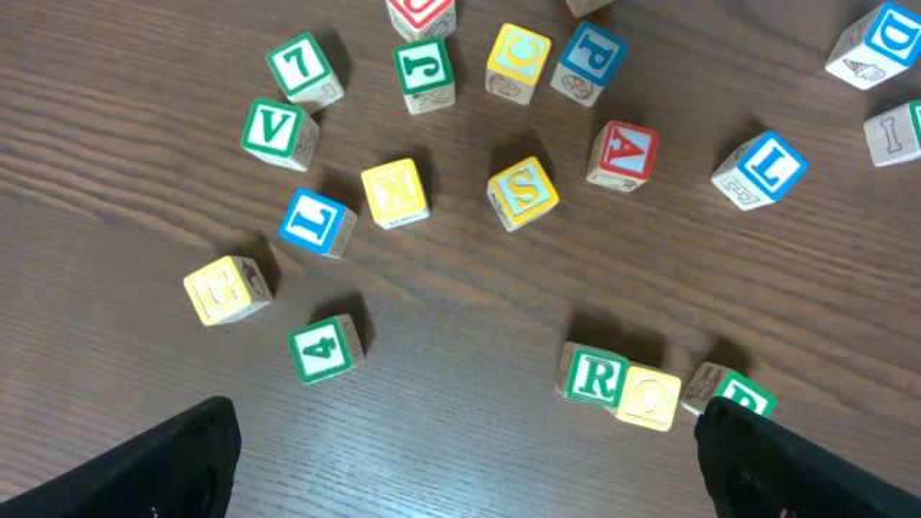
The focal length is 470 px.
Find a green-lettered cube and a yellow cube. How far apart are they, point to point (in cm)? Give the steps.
Green-lettered cube: pixel (327, 351), depth ≈ 25.4 cm
Yellow cube: pixel (228, 288), depth ≈ 25.6 cm
Difference in the image plane ≈ 6.5 cm
Depth difference = 25.6 - 25.4 = 0.2 cm
Distance = √(difference in the image plane² + depth difference²) = √(6.5² + 0.2²) = 6.5 cm
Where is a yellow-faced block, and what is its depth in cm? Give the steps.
Pixel: (651, 396)
Edges: (642, 425), (657, 371)
Apparent size = √((657 - 642)² + (425 - 371)²) = 56 px
Real size ≈ 3.0 cm
Depth = focal length · real size / apparent size = 470 · 3.0 / 56 = 25.2 cm
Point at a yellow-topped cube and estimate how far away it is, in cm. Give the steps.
Pixel: (392, 182)
Edges: (368, 201), (421, 187)
Apparent size = √((421 - 368)² + (201 - 187)²) = 55 px
Real size ≈ 3.0 cm
Depth = focal length · real size / apparent size = 470 · 3.0 / 55 = 25.6 cm
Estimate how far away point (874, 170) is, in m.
0.29
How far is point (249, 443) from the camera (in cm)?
28.0
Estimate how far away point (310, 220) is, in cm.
25.9
